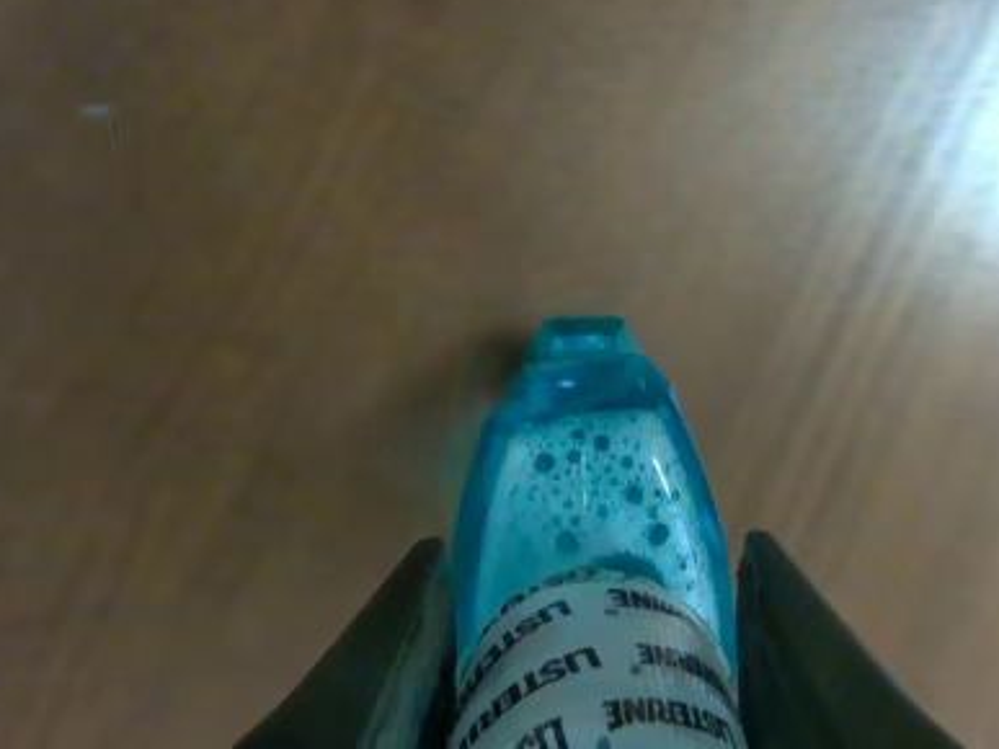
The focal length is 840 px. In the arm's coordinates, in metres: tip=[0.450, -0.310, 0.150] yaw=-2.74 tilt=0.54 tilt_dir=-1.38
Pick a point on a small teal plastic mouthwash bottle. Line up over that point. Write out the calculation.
Small teal plastic mouthwash bottle: at (595, 662)
Where the gripper would land: (597, 582)
Error right in the picture ≈ -0.003 m
Error up in the picture ≈ -0.001 m
Picture right, in the arm's axes = (cos(yaw), sin(yaw)) = (cos(-2.74), sin(-2.74)) = (-0.920, -0.391)
Picture up, in the arm's axes = (-sin(yaw), cos(yaw)) = (0.391, -0.920)
Move = error right × picture right + error up × picture up = -0.003 × (-0.920, -0.391) + (-0.001) × (0.391, -0.920) = (0.002, 0.002) m
Target = tip + move = (0.450, -0.310) + (0.002, 0.002) = (0.452, -0.308) m
Length of the move = √(0.002² + 0.002²) = 0.003 m
Already lined up (within 0.02 m)? 0.003 < 0.02, so yes
